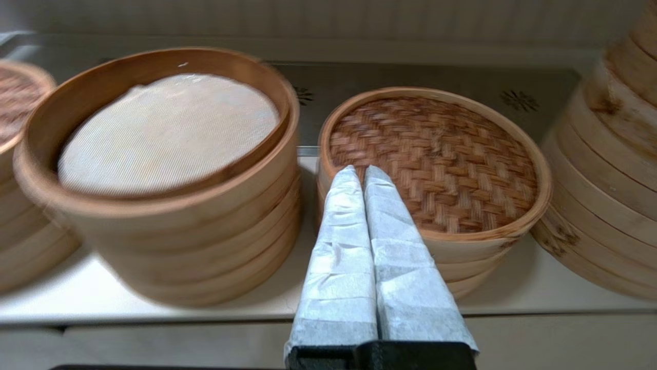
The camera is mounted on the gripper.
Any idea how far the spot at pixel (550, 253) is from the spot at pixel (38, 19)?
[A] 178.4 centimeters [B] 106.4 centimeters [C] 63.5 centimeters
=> [B]
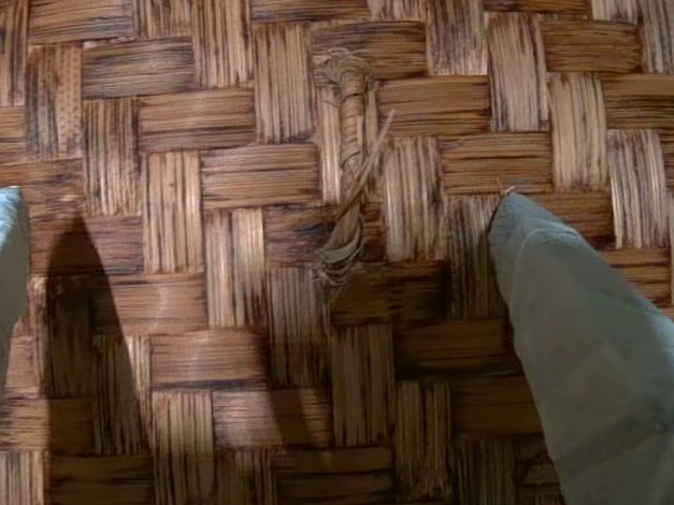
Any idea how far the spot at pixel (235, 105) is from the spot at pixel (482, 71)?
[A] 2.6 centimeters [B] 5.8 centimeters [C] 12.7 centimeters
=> [B]
